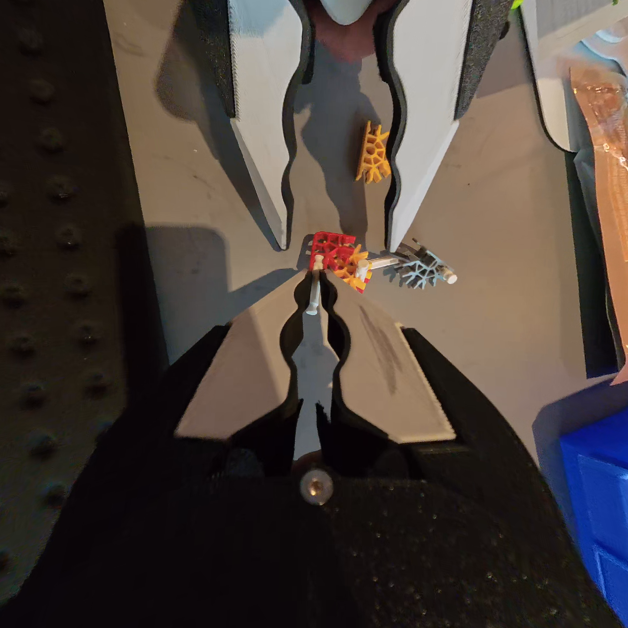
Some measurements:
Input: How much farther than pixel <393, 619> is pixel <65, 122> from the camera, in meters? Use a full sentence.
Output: Relative to the camera, pixel <65, 122> is deeper than pixel <393, 619> by 0.088 meters.
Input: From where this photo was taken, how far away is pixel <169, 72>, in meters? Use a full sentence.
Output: Measured from the camera, pixel <169, 72> is 0.156 meters away.
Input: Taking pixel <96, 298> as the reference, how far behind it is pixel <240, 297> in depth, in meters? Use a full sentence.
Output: With pixel <96, 298> set to zero depth, pixel <240, 297> sits at 0.035 meters.
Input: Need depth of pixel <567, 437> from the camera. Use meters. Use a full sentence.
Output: Relative to the camera, pixel <567, 437> sits at a depth of 0.219 meters.
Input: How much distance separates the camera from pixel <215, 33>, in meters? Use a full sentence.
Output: Looking through the camera, pixel <215, 33> is about 0.094 meters away.
